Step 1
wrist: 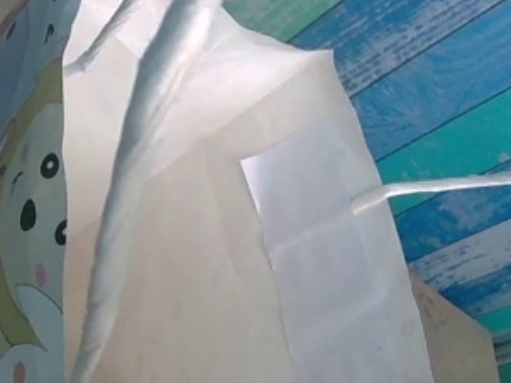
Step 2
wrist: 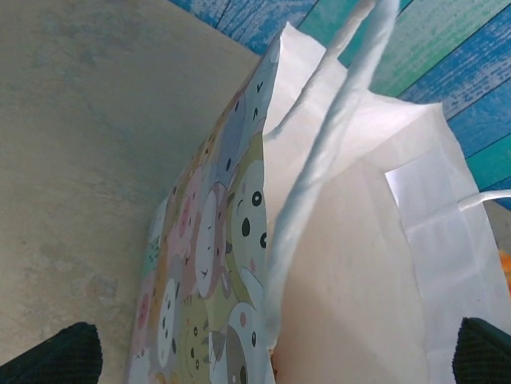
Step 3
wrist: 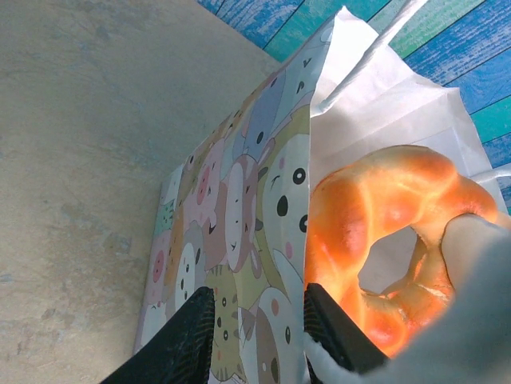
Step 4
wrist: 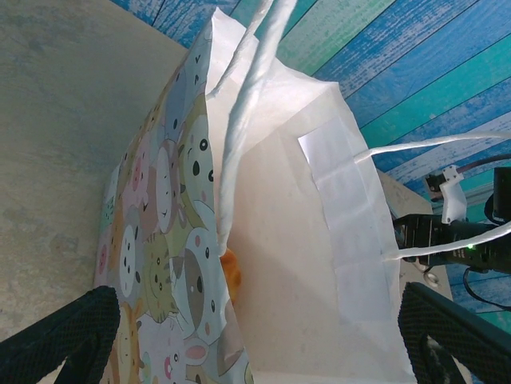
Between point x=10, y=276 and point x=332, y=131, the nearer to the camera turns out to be point x=332, y=131.
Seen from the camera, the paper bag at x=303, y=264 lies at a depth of 0.258 m.
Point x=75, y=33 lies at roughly 0.418 m from the camera.
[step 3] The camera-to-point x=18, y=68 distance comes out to 0.304 m.
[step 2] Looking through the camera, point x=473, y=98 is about 0.577 m away.
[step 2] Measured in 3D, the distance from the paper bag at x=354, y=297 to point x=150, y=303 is 0.151 m.
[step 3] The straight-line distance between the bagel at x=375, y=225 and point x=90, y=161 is 0.294 m.
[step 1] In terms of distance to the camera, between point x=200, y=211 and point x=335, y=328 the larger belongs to point x=200, y=211.
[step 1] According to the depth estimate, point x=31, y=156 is 0.140 m from the camera.
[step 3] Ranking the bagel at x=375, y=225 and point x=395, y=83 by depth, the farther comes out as point x=395, y=83.
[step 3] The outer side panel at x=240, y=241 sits 0.147 m from the camera.
